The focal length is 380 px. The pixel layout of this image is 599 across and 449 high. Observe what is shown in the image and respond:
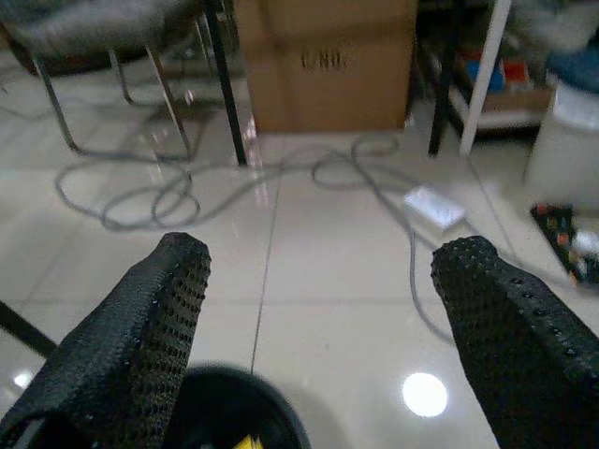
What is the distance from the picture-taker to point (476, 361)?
80mm

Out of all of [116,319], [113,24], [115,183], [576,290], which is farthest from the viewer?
[115,183]

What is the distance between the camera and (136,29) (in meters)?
0.966

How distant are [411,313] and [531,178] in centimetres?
50.7

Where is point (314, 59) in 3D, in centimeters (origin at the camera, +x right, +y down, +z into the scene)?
(4.3, -46.4, 110.1)

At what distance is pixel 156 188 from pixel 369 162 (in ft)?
2.075

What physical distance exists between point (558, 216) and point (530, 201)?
0.084 m

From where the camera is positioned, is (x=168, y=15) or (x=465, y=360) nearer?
(x=465, y=360)

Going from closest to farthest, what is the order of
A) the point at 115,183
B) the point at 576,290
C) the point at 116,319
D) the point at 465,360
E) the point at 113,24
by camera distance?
the point at 116,319 < the point at 465,360 < the point at 576,290 < the point at 113,24 < the point at 115,183

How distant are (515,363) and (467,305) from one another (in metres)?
0.018

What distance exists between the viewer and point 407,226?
0.925 m

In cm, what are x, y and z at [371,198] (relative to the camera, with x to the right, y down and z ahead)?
(19.0, -5.5, 100.8)

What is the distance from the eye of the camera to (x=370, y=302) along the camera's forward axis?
78.8 cm

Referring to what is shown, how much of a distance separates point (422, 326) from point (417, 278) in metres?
0.116

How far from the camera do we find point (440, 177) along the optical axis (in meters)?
1.046

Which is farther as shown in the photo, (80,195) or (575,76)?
(80,195)

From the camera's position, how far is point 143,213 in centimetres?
105.0

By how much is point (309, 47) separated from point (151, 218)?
2.138ft

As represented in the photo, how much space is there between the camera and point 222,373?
43.7 cm

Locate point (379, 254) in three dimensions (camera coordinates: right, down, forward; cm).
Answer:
(18.4, 8.1, 87.3)

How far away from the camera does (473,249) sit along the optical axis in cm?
8.9

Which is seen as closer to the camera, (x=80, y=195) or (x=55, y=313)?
(x=55, y=313)

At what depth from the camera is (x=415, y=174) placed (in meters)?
1.063
